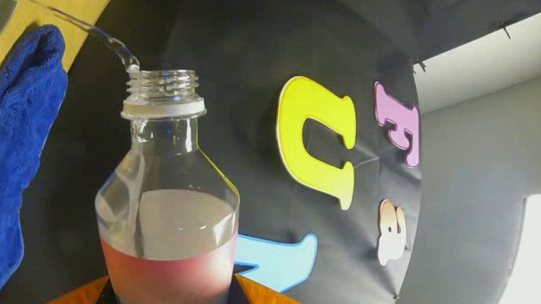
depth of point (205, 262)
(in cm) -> Depth: 9.6 cm.
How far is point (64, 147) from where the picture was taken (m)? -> Depth: 0.395 m.
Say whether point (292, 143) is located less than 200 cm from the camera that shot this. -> yes
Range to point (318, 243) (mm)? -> 683 mm or so.
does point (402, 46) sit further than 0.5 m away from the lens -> yes
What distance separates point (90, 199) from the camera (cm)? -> It's about 40.3 cm away.
